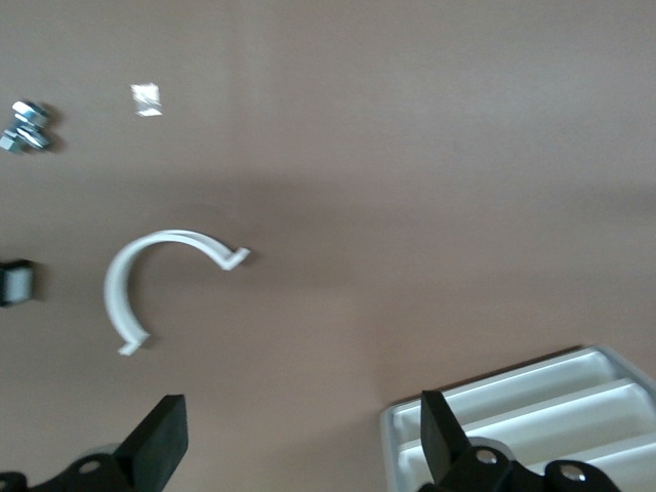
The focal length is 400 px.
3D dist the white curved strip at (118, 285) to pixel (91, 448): 25.4 cm.
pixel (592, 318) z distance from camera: 47.1 cm.
